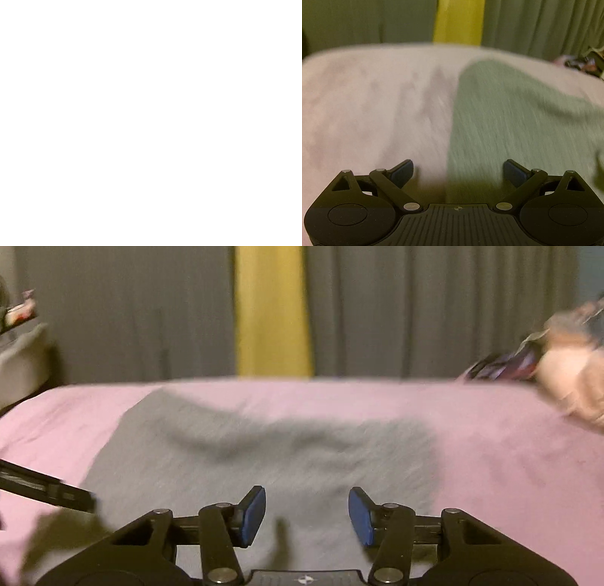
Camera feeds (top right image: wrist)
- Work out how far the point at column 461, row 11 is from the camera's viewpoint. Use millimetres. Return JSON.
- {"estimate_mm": 838}
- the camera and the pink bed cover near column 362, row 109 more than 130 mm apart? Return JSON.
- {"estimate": true}
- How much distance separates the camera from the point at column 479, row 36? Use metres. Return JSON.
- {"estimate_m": 0.975}
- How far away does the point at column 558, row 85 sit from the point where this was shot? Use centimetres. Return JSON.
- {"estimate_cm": 35.4}
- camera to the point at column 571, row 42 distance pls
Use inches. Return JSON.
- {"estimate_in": 38.5}
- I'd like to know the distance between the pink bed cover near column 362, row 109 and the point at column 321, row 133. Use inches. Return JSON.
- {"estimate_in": 3.6}
